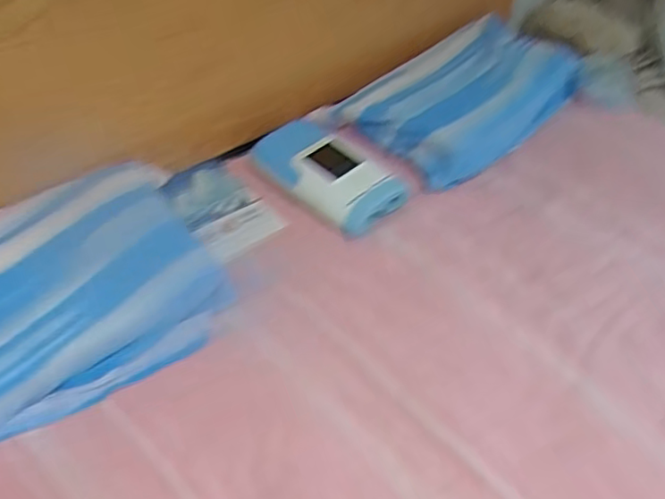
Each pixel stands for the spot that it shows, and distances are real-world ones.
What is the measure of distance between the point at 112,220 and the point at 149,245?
6.9 cm

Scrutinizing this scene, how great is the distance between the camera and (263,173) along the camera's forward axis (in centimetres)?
115.6

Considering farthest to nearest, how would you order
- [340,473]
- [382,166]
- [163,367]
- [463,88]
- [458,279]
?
[463,88] → [382,166] → [458,279] → [163,367] → [340,473]

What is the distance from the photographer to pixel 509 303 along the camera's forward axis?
99.2cm

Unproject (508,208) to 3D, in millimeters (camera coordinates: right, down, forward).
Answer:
(337, -78, 1164)

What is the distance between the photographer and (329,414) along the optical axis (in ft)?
2.77

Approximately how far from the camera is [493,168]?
47.73 inches

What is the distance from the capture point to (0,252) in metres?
0.88

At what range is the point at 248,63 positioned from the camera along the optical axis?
1.13 metres

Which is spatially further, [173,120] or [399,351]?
[173,120]

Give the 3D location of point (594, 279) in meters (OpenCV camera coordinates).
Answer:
(0.450, 0.051, 1.041)

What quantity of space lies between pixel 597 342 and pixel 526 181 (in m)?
0.38

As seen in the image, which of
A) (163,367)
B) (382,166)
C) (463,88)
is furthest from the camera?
(463,88)

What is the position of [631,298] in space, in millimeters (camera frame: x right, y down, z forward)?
(498, 81, 1011)

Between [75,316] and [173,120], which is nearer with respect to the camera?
[75,316]

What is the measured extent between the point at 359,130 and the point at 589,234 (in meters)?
0.49

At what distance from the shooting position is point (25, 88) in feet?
2.89

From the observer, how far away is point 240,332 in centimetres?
92.8

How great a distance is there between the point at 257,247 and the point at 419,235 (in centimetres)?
28.4

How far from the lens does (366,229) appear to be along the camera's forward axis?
107.3 cm

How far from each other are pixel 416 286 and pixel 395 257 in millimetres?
68

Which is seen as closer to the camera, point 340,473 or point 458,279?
point 340,473

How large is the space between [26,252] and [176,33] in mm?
425
